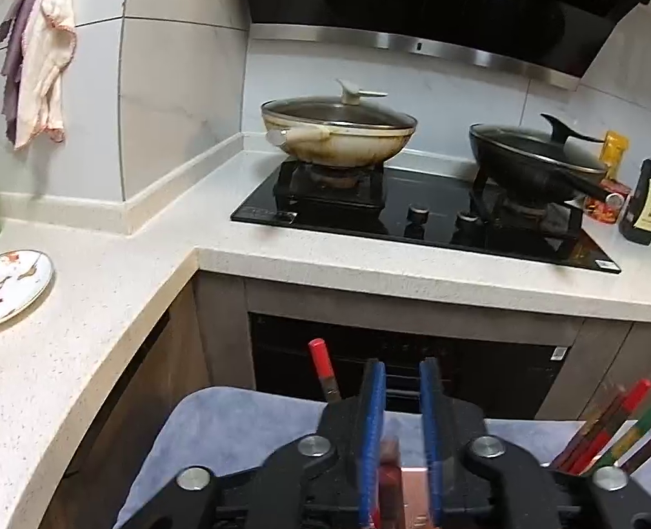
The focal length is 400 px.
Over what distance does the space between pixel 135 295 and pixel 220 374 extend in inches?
13.13

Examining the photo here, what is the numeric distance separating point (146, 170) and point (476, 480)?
72.5 cm

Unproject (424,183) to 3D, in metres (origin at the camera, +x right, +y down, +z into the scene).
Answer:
(0.242, -0.203, 0.953)

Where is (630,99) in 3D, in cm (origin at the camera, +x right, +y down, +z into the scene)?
(88.6, -51.3, 85.0)

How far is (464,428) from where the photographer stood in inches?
3.16

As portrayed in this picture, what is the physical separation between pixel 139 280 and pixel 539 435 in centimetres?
55.4

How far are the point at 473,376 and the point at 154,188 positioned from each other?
689mm

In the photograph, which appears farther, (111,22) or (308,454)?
(111,22)

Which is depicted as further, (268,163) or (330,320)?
(268,163)

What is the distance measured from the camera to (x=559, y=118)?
3.064ft

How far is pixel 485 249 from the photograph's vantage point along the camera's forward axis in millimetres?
663

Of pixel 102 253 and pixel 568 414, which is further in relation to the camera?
pixel 568 414

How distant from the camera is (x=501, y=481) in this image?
0.059m

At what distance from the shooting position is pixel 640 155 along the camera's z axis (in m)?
0.922

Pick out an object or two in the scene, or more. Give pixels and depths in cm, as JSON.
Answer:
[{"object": "black gas hob", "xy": [427, 225], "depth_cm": 73.0}, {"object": "white countertop", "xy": [79, 312], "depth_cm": 44.1}]

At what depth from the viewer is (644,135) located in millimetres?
890

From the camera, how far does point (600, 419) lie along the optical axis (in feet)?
0.589

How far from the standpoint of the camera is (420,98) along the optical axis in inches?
38.90
